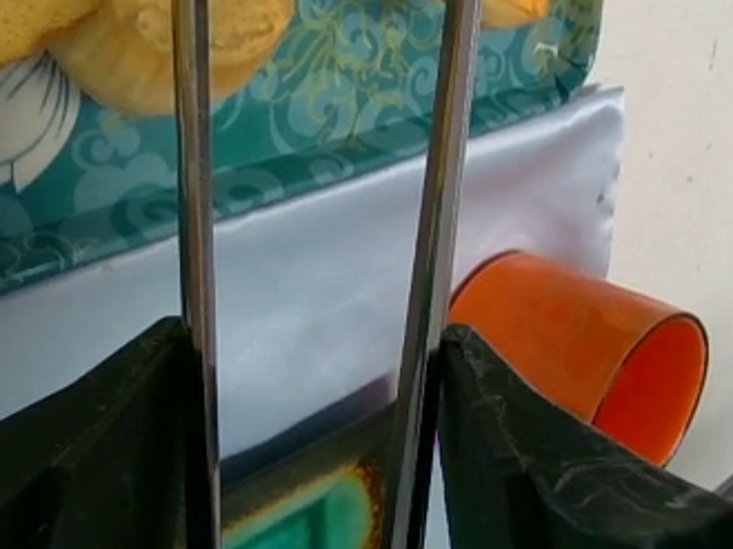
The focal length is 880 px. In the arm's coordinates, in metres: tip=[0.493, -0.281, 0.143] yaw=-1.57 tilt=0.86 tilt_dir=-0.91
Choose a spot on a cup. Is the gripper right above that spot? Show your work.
Cup: at (607, 350)
Going straight down, the gripper lands at: (25, 175)
Error right in the image ≈ 0.179 m
Error up in the image ≈ -0.091 m
Image right, in the arm's axes = (cos(yaw), sin(yaw)) = (cos(-1.57), sin(-1.57)) = (0.001, -1.000)
Image up, in the arm's axes = (-sin(yaw), cos(yaw)) = (1.000, 0.001)
Move = error right × image right + error up × image up = 0.179 × (0.001, -1.000) + (-0.091) × (1.000, 0.001) = (-0.091, -0.179) m
Goal = tip + move = (0.493, -0.281) + (-0.091, -0.179) = (0.402, -0.460) m
Distance to move = √((-0.091)² + (-0.179)²) = 0.201 m
Lined up (within 0.02 m)? 0.201 ≥ 0.02, so no
